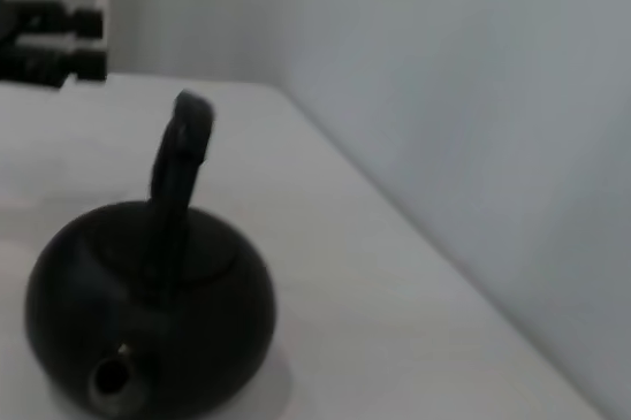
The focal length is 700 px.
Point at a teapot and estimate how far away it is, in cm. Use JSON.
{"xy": [152, 311], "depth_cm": 31.5}
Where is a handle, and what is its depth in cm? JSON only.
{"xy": [177, 167], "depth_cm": 30.2}
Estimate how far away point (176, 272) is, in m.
0.324
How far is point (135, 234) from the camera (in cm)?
34.3
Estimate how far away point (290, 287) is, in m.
0.484
